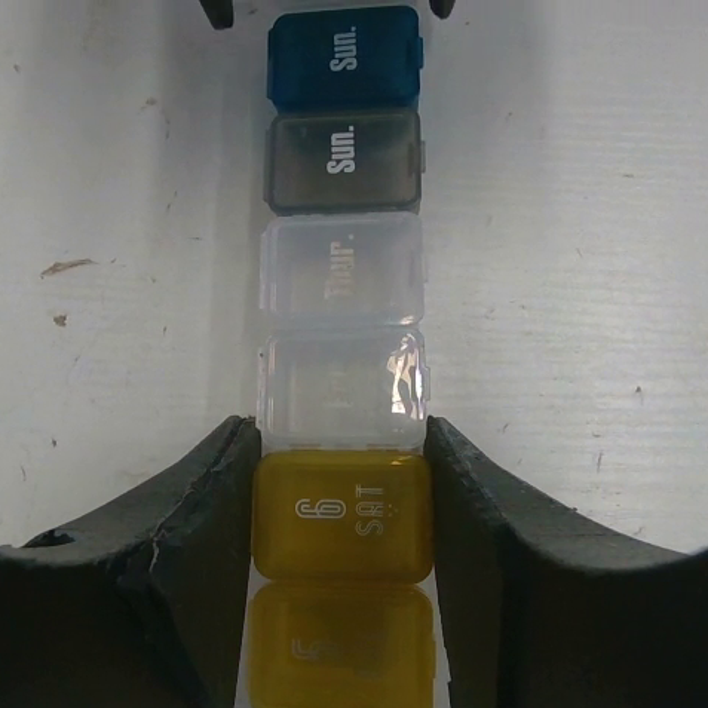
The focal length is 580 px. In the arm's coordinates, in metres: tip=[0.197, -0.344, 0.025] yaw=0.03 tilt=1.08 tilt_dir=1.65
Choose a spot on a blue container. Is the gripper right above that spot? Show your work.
Blue container: pixel (340, 58)
Going straight down, the gripper lands at: (343, 432)
Offset right in the picture ≈ 0.001 m
Offset up in the picture ≈ 0.092 m
Picture right, in the arm's axes = (cos(yaw), sin(yaw)) = (cos(0.03), sin(0.03)) = (1.000, 0.030)
Picture up, in the arm's axes = (-sin(yaw), cos(yaw)) = (-0.030, 1.000)
Move = offset right × picture right + offset up × picture up = 0.001 × (1.000, 0.030) + 0.092 × (-0.030, 1.000) = (-0.002, 0.092) m
New position = tip + move = (0.197, -0.344) + (-0.002, 0.092) = (0.195, -0.252) m
Length of the move = √((-0.002)² + 0.092²) = 0.092 m
Lined up (within 0.02 m)? 0.092 ≥ 0.02, so no
